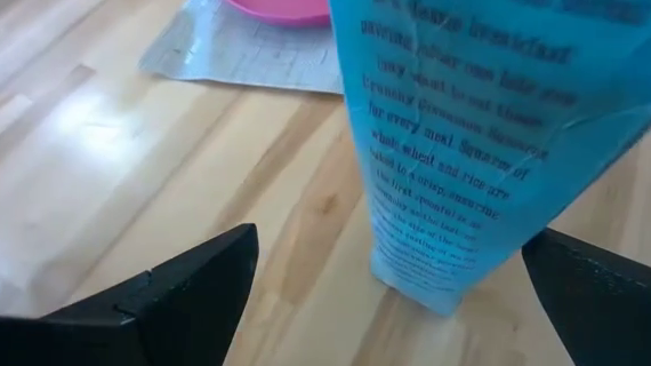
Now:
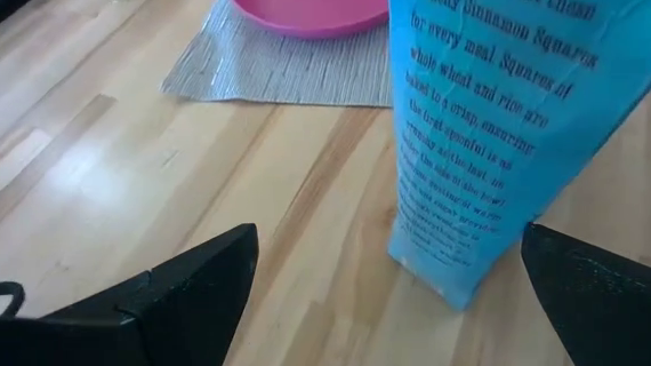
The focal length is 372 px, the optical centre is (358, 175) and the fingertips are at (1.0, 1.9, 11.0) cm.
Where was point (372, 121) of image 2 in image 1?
[329, 114]
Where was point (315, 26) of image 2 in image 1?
[286, 15]
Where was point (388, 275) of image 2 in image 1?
[319, 259]
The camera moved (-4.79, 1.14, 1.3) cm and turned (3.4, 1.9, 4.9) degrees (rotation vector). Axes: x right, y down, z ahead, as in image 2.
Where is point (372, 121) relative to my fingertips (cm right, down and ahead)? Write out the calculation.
In image 1: (329, 114)
Lens distortion: small
With the camera's turn undone = (329, 114) rotated by (-3.4, -1.9, -4.9) degrees = (313, 139)
Parallax in x = 313 − 372 = -59 px
Pixels from centre = 313 − 358 = -45 px
Depth = (focal length × move right − pixels from centre × move ahead) / parallax = (372 × (-4.79) − (-45) × 1.3) / (-59) = (-1781.88 − (-58.5)) / (-59) = -1723.38 / (-59) = 29.2 cm
Right of the camera = (x − centre x) × depth / focal length = (372 − 358) × 29.2 / 372 = 1.1 cm
Down from the camera = (y − centre y) × depth / focal length = (121 − 175) × 29.2 / 372 = -4.2 cm
Offset = (right, down, depth) − fingertips = (1.1, -4.2, 29.2) − (1.0, 1.9, 11.0) = (0.1, -6.1, 18.2) cm
Between the fingers? no
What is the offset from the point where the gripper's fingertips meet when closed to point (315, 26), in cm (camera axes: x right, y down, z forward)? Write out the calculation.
In image 1: (286, 15)
Lens distortion: small
With the camera's turn undone = (286, 15) rotated by (-3.4, -1.9, -4.9) degrees = (263, 47)
Parallax in x = 263 − 315 = -52 px
Pixels from centre = 263 − 358 = -95 px
Depth = (focal length × move right − pixels from centre × move ahead) / parallax = (372 × (-4.79) − (-95) × 1.3) / (-52) = (-1781.88 − (-123.5)) / (-52) = -1658.38 / (-52) = 31.9 cm
Right of the camera = (x − centre x) × depth / focal length = (315 − 358) × 31.9 / 372 = -3.7 cm
Down from the camera = (y − centre y) × depth / focal length = (26 − 175) × 31.9 / 372 = -12.8 cm
Offset = (right, down, depth) − fingertips = (-3.7, -12.8, 31.9) − (1.0, 1.9, 11.0) = (-4.7, -14.7, 20.9) cm
Between the fingers? no
